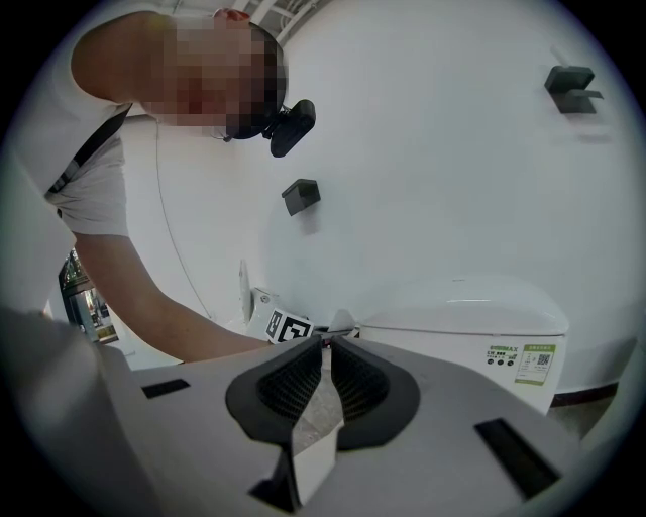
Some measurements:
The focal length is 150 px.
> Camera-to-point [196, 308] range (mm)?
The depth is 1234 mm.
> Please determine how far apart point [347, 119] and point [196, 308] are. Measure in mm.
Looks like 1946 mm.
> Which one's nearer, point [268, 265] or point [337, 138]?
Closer: point [337, 138]
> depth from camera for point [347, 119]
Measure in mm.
That's 530 mm.
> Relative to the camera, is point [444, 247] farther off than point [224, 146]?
nope
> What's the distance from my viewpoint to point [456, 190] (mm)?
Roughly 350 mm from the viewpoint.
